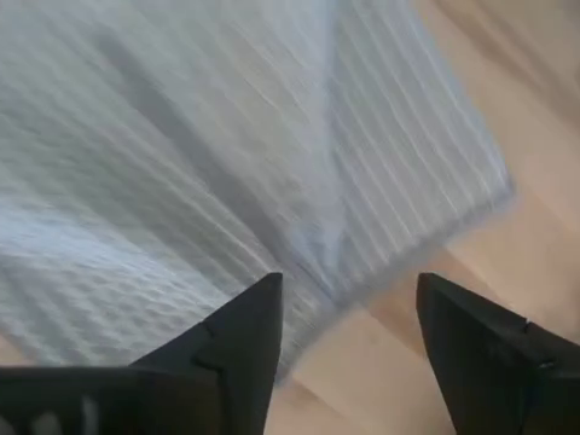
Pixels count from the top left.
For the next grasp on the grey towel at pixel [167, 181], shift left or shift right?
Left.
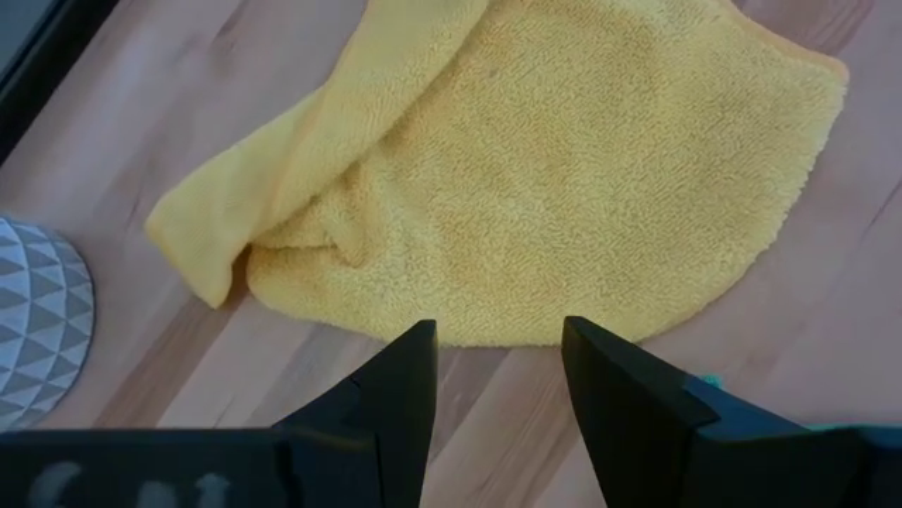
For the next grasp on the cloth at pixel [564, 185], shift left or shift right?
Right.
